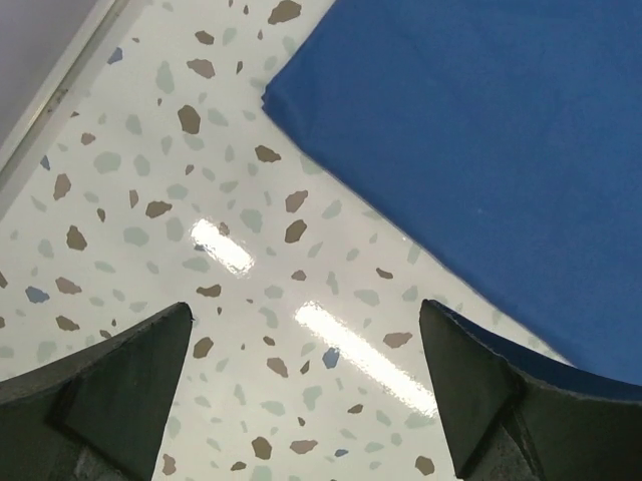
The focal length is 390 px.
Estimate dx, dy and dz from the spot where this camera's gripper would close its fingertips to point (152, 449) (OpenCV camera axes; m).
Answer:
(-0.043, 0.036, -0.035)

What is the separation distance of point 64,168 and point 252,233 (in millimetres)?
150

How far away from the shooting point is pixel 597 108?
0.282 m

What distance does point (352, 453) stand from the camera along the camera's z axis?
12.65 inches

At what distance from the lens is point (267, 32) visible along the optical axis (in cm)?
27.9

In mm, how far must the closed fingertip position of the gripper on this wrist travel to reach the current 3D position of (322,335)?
167

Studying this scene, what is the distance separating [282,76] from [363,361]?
0.225 m

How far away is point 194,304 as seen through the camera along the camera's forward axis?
306 millimetres

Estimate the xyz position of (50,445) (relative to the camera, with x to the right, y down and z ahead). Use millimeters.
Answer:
(-51, 37, 71)

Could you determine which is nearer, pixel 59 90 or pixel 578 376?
pixel 578 376

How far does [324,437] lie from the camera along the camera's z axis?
320 millimetres

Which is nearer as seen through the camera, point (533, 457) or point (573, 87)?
point (533, 457)

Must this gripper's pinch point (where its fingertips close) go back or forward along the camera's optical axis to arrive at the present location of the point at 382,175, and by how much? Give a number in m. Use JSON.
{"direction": "forward", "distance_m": 0.142}

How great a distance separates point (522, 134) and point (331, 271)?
173 mm

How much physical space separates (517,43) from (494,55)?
0.059ft

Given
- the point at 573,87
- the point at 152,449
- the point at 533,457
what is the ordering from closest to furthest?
the point at 533,457 < the point at 152,449 < the point at 573,87

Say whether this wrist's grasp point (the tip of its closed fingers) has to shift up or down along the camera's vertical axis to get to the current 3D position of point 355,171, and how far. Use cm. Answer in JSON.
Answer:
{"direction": "up", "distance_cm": 7.8}

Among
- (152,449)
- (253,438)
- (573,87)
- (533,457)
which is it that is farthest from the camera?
(253,438)

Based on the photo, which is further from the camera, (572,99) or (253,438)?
(253,438)

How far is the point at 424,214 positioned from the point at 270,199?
0.116 metres

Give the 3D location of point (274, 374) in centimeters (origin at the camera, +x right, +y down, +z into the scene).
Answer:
(-4.3, 10.5, 31.3)

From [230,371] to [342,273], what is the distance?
0.121m

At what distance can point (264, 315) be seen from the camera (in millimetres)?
306

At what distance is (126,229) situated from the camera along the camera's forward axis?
0.298 m

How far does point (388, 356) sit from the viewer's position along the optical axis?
31.0cm

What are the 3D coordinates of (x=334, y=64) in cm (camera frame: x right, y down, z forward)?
(0.5, -12.9, 28.1)

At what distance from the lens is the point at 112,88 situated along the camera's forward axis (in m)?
0.285
